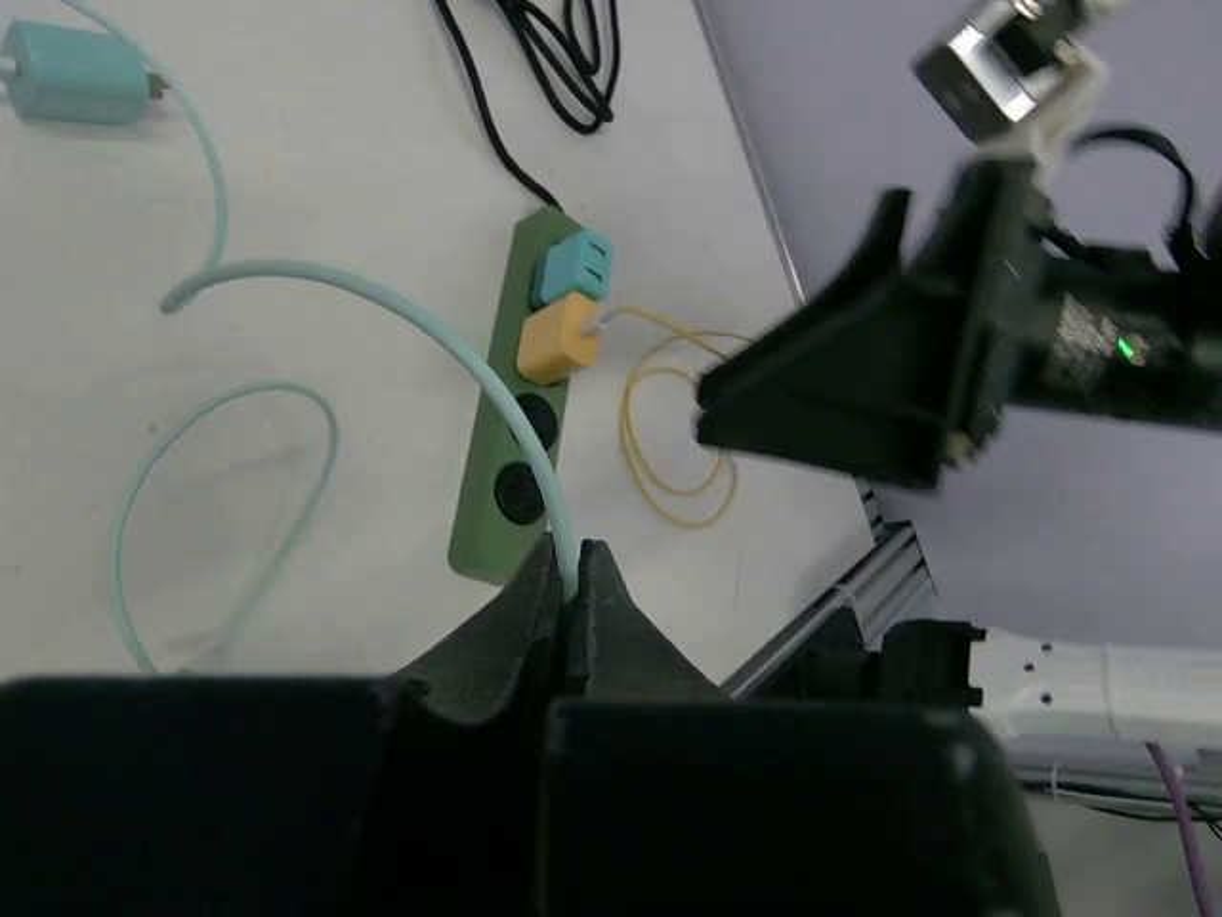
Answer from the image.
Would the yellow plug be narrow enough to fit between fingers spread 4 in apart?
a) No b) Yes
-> b)
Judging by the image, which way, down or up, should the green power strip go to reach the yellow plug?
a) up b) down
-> a)
